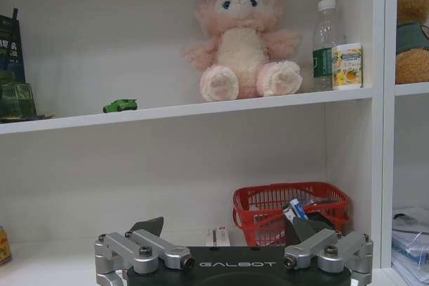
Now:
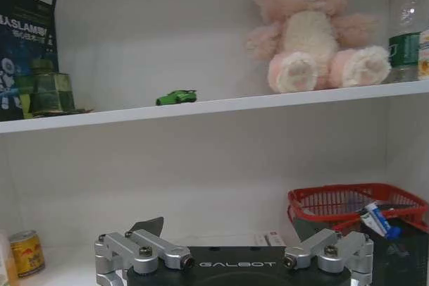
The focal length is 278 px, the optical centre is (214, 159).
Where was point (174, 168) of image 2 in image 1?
[132, 168]
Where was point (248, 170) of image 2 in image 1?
[200, 170]
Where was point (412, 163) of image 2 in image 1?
[340, 163]
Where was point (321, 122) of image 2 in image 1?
[265, 125]
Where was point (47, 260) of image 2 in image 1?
[14, 254]
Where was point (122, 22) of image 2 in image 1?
[82, 36]
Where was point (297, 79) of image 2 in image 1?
[219, 90]
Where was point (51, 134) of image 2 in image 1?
[19, 138]
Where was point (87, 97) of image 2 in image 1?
[51, 103]
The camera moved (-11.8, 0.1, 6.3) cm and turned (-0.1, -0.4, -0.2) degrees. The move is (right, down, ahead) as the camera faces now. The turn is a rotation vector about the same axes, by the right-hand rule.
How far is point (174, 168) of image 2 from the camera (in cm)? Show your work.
Match in image 1: (132, 168)
Lens distortion: small
Corrected for the turn = (132, 168) rotated by (0.1, 0.4, 0.2) degrees = (134, 167)
Disparity in x = 134 − 174 = -40 px
Pixels from centre = 134 − 214 = -80 px
Depth = (focal length × move right − pixels from centre × move ahead) / disparity = (278 × (-11.8) − (-80) × 6.3) / (-40) = (-3280.4 − (-504)) / (-40) = -2776.4 / (-40) = 69.4 cm
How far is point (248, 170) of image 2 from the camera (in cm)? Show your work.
Match in image 1: (200, 170)
Lens distortion: small
Corrected for the turn = (200, 170) rotated by (0.1, 0.4, 0.2) degrees = (202, 169)
Disparity in x = 202 − 248 = -46 px
Pixels from centre = 202 − 214 = -12 px
Depth = (focal length × move right − pixels from centre × move ahead) / disparity = (278 × (-11.8) − (-12) × 6.3) / (-46) = (-3280.4 − (-75.6)) / (-46) = -3204.8 / (-46) = 69.7 cm
